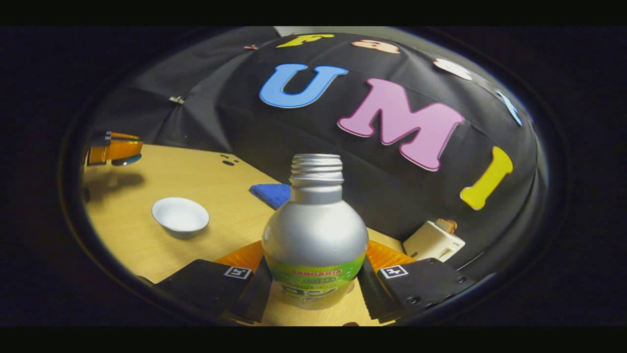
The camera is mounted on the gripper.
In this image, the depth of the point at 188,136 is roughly 18.7 inches.
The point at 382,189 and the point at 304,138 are 13.3 inches apart.
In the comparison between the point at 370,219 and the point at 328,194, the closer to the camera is the point at 328,194.
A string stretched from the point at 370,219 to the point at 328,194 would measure 20.3 inches.
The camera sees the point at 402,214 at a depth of 19.1 inches.
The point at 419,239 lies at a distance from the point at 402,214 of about 5.4 inches.
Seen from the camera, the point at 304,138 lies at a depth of 20.8 inches.
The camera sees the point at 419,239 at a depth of 17.5 inches.
